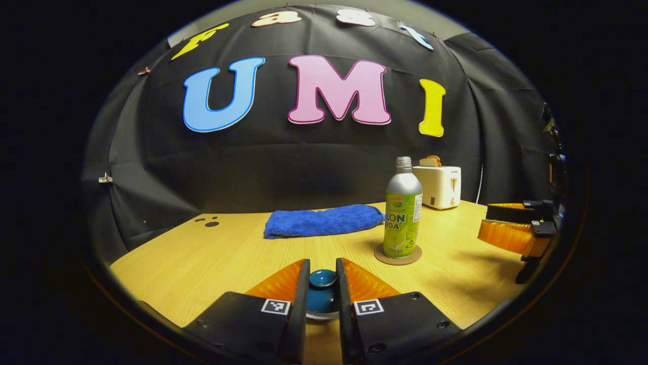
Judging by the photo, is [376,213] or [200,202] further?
[200,202]

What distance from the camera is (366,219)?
1.412ft

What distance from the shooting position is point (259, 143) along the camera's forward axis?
0.516 m

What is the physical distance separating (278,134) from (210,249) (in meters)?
0.450

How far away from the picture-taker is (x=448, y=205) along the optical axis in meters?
0.479

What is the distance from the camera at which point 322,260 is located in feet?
0.908

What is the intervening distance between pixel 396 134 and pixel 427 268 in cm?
55.5

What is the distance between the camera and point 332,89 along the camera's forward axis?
0.497m

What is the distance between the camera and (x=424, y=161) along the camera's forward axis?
59.5cm

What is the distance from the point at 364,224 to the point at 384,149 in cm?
35.2

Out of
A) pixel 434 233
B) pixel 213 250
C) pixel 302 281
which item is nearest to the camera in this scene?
pixel 302 281

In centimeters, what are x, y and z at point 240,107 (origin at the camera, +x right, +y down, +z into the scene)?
(-30.6, -31.7, 45.6)

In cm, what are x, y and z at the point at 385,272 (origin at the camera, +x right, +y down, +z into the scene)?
(9.3, 15.6, 21.5)

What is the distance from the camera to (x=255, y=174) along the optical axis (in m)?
0.550

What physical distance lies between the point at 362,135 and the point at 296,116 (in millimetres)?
248

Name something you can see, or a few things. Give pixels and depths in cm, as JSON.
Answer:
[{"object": "teacup lid", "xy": [322, 278], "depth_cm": 11.7}]

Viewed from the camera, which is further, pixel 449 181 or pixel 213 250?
pixel 449 181

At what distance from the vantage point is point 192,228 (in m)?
0.408
